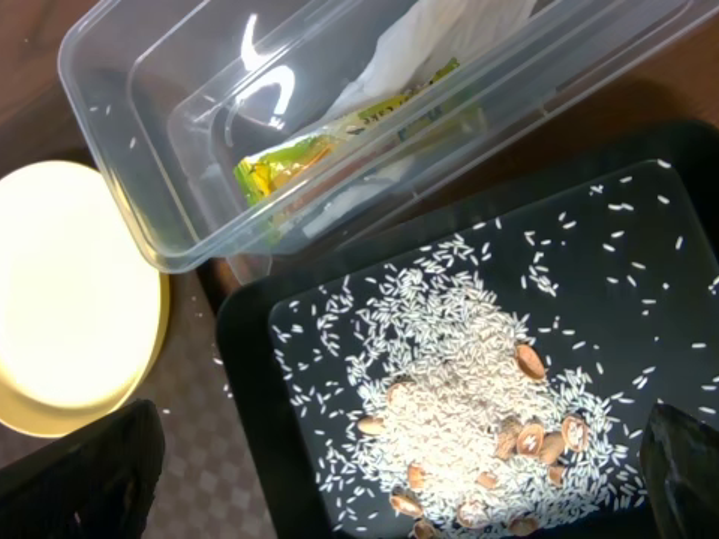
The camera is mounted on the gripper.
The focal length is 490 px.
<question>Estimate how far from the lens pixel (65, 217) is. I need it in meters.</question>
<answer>Around 0.361 m</answer>
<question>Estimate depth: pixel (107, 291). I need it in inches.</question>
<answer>Around 13.7 in</answer>
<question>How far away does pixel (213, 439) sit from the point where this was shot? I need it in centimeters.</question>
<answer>Around 31.9 cm</answer>
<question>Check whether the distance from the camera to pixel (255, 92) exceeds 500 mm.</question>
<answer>No</answer>
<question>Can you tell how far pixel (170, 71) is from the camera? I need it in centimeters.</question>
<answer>Around 27.7 cm</answer>
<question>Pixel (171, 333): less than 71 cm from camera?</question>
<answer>Yes</answer>
